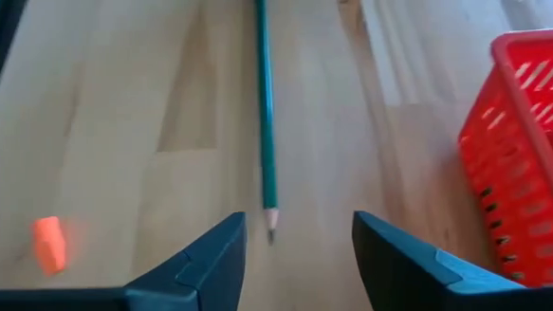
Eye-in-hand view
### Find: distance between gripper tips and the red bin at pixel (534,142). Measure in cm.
7.8 cm.

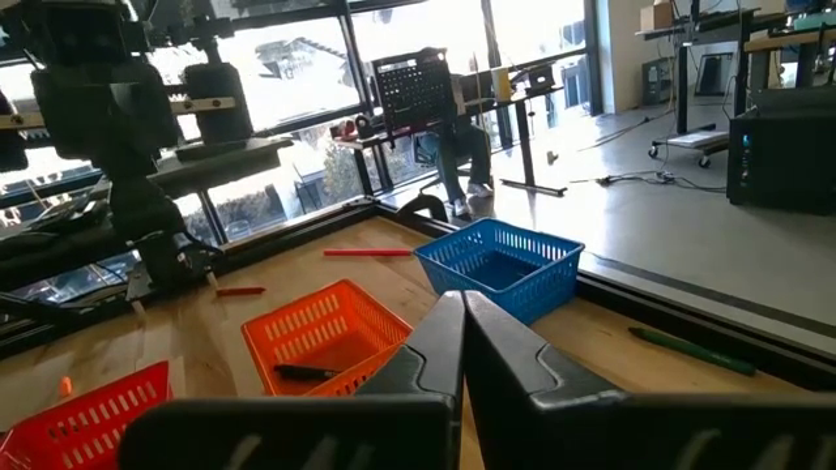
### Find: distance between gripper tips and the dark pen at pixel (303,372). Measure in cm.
32.5 cm.

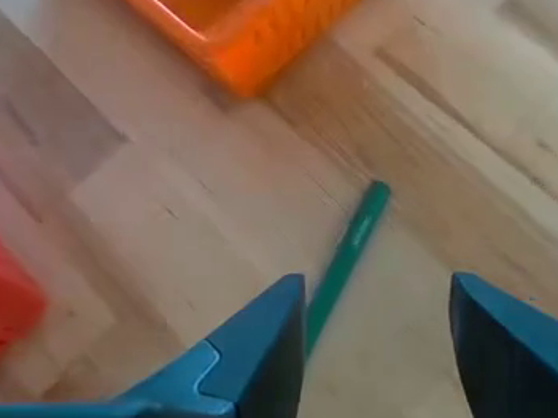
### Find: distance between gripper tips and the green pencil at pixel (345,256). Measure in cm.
6.4 cm.

